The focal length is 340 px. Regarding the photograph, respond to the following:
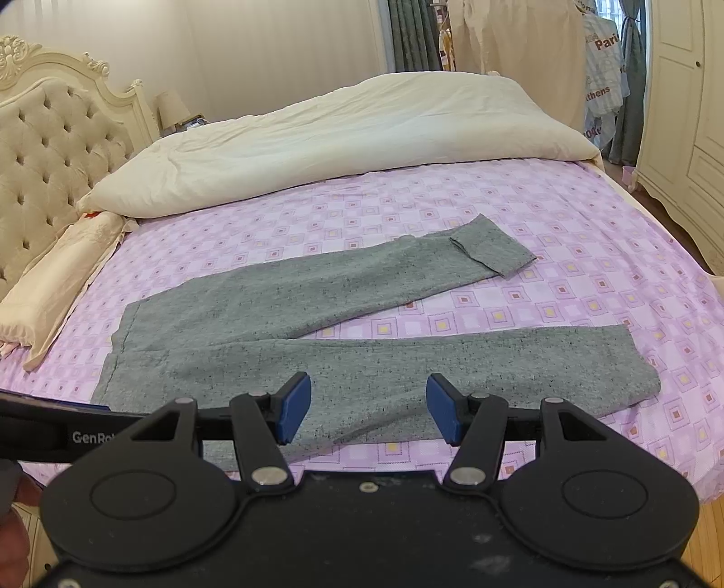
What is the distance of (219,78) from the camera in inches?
86.85

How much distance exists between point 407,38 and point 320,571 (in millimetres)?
2871

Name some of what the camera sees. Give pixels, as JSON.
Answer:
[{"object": "cream wardrobe", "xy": [683, 113]}, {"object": "pants", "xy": [362, 362]}]

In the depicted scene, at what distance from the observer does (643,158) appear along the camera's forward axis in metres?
1.48

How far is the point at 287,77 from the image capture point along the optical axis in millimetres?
2206

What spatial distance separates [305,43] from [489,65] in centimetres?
141.4

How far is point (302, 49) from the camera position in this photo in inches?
80.98

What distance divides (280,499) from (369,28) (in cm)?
287.3

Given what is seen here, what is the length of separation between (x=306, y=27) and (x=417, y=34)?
87.4 cm

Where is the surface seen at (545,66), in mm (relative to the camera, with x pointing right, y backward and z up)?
(1301, -1784, 1812)

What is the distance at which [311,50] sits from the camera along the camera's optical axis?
6.778 feet

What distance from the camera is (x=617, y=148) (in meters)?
2.06

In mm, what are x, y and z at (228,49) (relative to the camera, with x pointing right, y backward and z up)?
(-1191, -2043, 2188)

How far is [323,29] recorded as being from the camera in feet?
6.40

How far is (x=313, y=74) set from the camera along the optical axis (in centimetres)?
218.4
